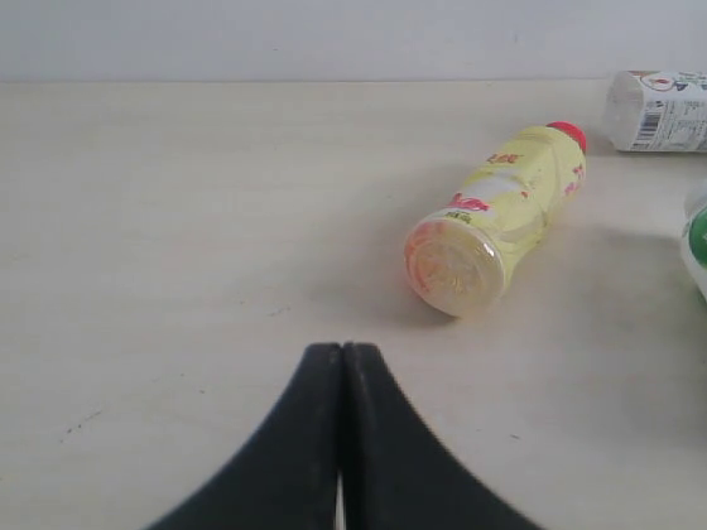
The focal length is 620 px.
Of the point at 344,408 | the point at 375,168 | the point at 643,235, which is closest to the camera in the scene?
the point at 344,408

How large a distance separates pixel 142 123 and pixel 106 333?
27.4cm

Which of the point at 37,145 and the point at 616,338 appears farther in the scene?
the point at 37,145

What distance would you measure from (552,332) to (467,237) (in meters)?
0.091

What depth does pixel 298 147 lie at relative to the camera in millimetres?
540

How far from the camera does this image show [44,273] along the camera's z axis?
0.397 m

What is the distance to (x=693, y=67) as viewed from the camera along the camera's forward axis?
2.244ft

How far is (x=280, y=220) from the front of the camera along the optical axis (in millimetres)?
450

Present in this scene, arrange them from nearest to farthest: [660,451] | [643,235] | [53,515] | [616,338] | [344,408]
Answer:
[344,408] → [53,515] → [660,451] → [616,338] → [643,235]

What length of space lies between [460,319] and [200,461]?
16.7 centimetres

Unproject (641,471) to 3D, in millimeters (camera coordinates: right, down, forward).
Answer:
(134, 95, 301)

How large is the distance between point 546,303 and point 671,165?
23.3 cm

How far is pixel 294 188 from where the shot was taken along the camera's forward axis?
486mm

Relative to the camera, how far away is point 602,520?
28.1 cm

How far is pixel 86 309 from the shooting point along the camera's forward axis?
1.218 ft

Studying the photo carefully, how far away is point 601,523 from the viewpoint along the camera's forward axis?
28.0 centimetres

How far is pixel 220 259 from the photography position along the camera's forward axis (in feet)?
1.353

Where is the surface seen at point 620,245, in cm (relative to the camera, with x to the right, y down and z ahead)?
(18.6, -1.4, 44.0)

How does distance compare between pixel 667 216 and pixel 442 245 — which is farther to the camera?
pixel 667 216

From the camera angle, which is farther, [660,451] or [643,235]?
[643,235]

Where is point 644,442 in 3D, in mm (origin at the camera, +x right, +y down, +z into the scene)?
(141, 85, 313)

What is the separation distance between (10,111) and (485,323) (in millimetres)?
480

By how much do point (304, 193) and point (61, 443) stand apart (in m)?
0.248
